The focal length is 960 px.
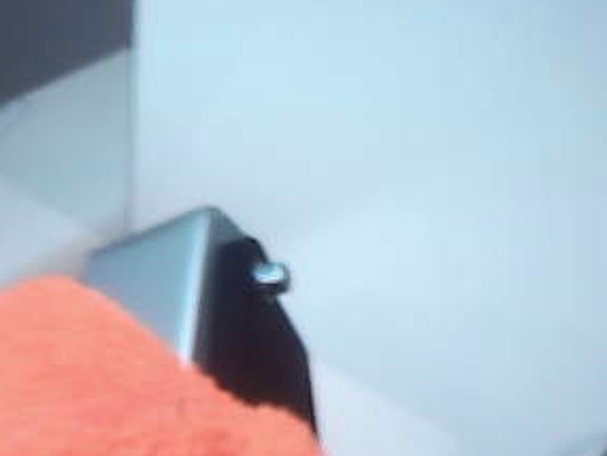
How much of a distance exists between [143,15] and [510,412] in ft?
1.25

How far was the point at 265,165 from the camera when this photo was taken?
25.75 inches

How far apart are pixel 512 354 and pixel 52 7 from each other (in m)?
0.36

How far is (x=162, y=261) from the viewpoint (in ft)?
0.49

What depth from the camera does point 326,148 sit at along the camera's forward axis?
0.69 m

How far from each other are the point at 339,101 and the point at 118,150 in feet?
0.85

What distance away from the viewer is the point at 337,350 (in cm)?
57.2

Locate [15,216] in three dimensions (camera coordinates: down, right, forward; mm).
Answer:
(-6, -139, 472)

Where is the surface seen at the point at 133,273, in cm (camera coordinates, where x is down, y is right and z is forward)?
(0.7, -2.6, 15.0)

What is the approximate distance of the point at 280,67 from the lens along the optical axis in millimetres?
731

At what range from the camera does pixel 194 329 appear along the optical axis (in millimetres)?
136

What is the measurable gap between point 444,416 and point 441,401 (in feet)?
0.03

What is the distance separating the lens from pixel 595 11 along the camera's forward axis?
3.273 feet

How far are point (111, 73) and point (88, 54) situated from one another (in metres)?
0.02

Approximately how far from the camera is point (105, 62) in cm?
47.1

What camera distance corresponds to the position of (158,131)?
0.64 metres

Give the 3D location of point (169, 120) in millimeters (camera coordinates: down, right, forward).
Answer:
(-72, -89, 646)

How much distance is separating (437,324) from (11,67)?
0.32 m
